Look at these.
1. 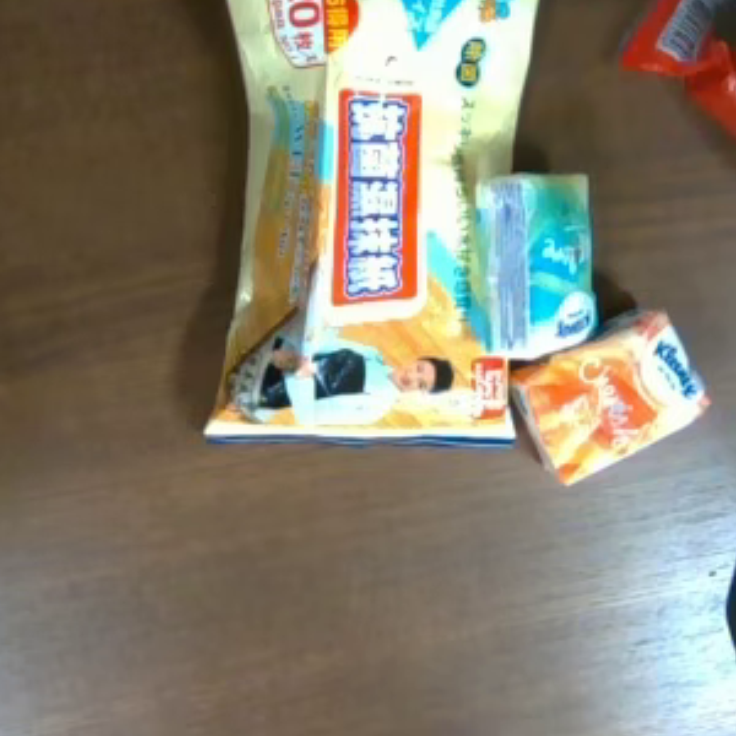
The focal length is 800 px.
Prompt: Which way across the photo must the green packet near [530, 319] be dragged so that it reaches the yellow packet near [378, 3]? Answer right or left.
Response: Left

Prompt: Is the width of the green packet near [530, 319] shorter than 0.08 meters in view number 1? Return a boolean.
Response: True

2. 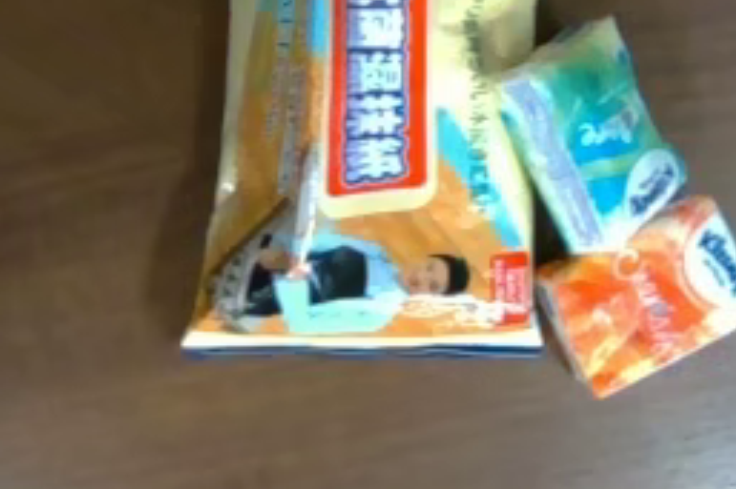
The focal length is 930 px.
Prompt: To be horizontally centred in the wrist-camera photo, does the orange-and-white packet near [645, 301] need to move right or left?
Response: Left

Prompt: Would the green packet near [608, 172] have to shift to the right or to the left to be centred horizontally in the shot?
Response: Left

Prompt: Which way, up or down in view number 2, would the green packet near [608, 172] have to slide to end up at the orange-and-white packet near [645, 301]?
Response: Down

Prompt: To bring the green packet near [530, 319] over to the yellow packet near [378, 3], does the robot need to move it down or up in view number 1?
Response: Up

